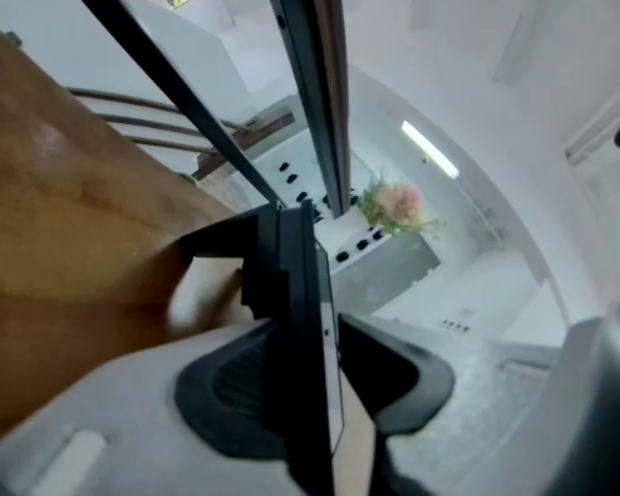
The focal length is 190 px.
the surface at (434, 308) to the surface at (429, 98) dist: 2.5 m
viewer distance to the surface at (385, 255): 3.2 m
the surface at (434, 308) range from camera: 2.2 m
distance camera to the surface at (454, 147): 1.2 m
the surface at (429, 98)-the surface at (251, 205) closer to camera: the surface at (429, 98)
